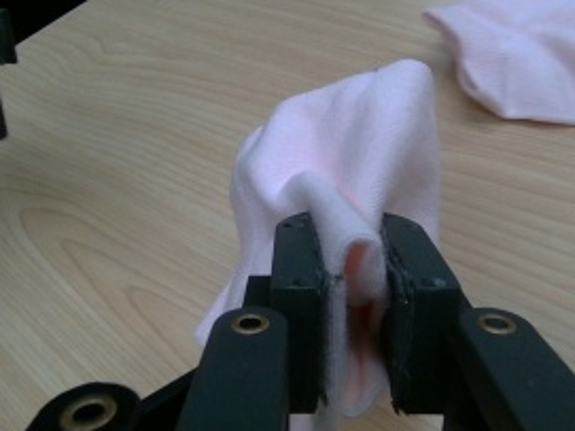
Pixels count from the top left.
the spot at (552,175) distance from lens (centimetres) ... 18.1
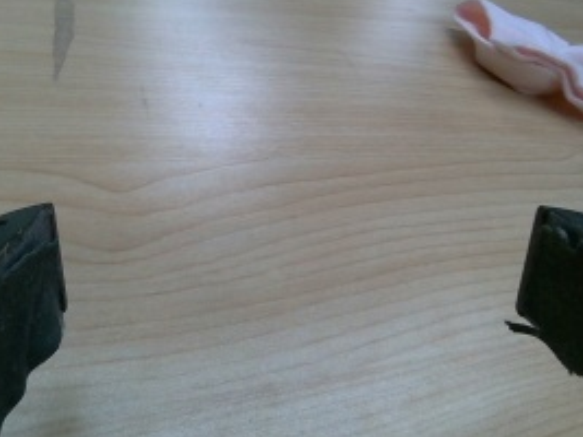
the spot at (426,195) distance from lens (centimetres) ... 19.5
